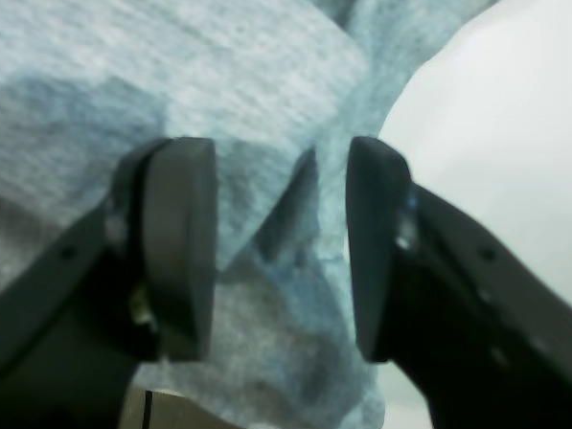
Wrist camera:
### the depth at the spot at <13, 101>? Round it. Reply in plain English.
The range from the camera to the spot at <13, 101> is 11 centimetres.

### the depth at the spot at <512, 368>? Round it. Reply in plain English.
The range from the camera to the spot at <512, 368> is 6 centimetres.

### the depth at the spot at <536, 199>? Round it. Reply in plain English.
The range from the camera to the spot at <536, 199> is 18 centimetres.

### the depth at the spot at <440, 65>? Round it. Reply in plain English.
The range from the camera to the spot at <440, 65> is 15 centimetres.

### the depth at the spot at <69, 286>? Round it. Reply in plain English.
The range from the camera to the spot at <69, 286> is 7 centimetres.

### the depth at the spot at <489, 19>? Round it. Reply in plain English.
The range from the camera to the spot at <489, 19> is 15 centimetres.

